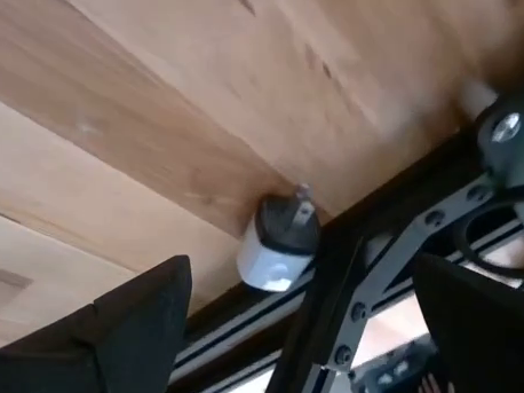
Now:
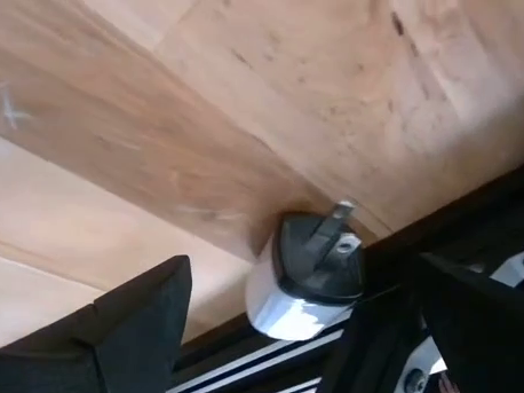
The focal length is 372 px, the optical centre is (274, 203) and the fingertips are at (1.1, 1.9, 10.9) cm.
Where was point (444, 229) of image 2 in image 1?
[373, 205]
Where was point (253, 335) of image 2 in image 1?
[243, 300]
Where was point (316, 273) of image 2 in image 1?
[286, 233]
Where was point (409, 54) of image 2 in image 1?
[336, 88]
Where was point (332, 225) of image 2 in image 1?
[294, 200]
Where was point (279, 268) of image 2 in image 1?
[261, 233]
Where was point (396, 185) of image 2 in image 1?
[337, 174]
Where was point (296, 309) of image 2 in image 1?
[275, 260]
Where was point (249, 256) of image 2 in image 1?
[238, 233]
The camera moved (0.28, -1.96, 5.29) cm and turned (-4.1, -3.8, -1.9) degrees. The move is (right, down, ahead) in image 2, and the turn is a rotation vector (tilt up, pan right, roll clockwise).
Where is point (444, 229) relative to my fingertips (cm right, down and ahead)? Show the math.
Match in image 1: (373, 205)
Lens distortion: small
Corrected for the turn = (373, 205) rotated by (4.1, 3.8, 1.9) degrees = (400, 182)
Parallax in y = 182 - 229 = -47 px
Pixels from centre = 182 - 203 = -21 px
Depth = (focal length × move down - pixels from centre × move ahead) / parallax = (372 × (-1.96) - (-21) × 5.29) / (-47) = (-729.12 - (-111.09)) / (-47) = -618.03 / (-47) = 13.1 cm
Right of the camera = (x - centre x) × depth / focal length = (444 - 274) × 13.1 / 372 = 6.0 cm
Down from the camera = (y - centre y) × depth / focal length = (229 - 203) × 13.1 / 372 = 0.9 cm
From the fingertips = (right, down, depth) - fingertips = (6.0, 0.9, 13.1) - (1.1, 1.9, 10.9) = (4.9, -1.0, 2.2) cm
If I closed now, would that point be between the fingertips? no
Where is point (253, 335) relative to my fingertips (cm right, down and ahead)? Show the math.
Match in image 1: (243, 300)
Lens distortion: small
Corrected for the turn = (243, 300) rotated by (4.1, 3.8, 1.9) degrees = (265, 271)
Parallax in y = 271 - 335 = -64 px
Pixels from centre = 271 - 203 = 68 px
Depth = (focal length × move down - pixels from centre × move ahead) / parallax = (372 × (-1.96) - 68 × 5.29) / (-64) = (-729.12 - 359.72) / (-64) = -1088.84 / (-64) = 17.0 cm
Right of the camera = (x - centre x) × depth / focal length = (253 - 274) × 17.0 / 372 = -1.0 cm
Down from the camera = (y - centre y) × depth / focal length = (335 - 203) × 17.0 / 372 = 6.0 cm
From the fingertips = (right, down, depth) - fingertips = (-1.0, 6.0, 17.0) - (1.1, 1.9, 10.9) = (-2.1, 4.1, 6.1) cm
If I closed now, would that point be between the fingertips? no
